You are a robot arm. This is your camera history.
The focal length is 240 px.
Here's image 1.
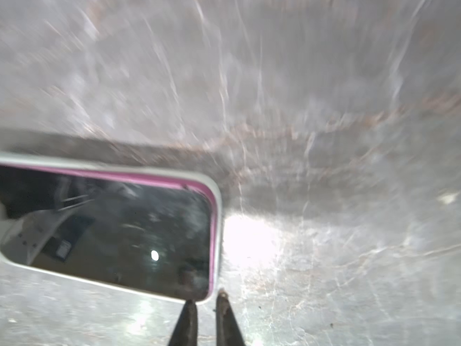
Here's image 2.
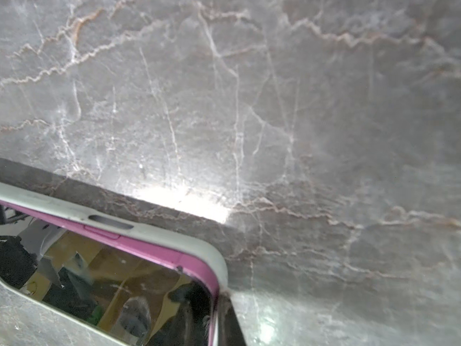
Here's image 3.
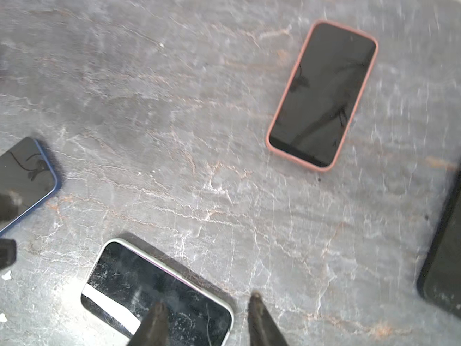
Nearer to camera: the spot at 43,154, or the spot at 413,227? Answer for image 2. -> The spot at 413,227 is the nearer one.
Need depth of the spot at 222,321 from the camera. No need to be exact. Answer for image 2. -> Roughly 81 mm from the viewpoint.
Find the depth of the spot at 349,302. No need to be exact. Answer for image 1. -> Somewhere near 135 mm.
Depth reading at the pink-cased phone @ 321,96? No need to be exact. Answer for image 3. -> The pink-cased phone @ 321,96 sits about 267 mm away.
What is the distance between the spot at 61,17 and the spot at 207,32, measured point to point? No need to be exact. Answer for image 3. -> My estimate is 186 mm.
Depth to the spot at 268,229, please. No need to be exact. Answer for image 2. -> I'd say 89 mm.
